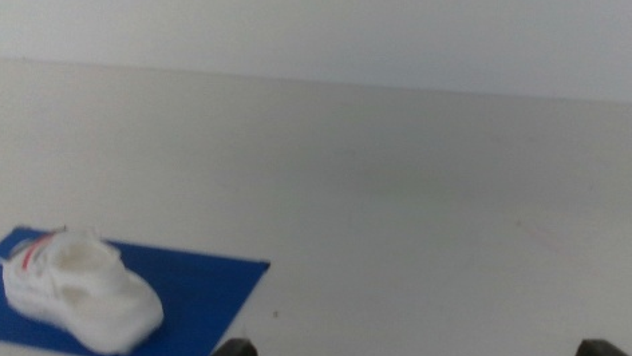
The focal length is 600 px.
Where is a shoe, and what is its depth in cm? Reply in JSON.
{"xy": [82, 295], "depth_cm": 32.9}
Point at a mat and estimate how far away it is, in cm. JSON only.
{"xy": [205, 299], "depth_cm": 37.6}
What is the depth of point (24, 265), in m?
0.344
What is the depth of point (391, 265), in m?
0.395
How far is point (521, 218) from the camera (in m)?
0.433
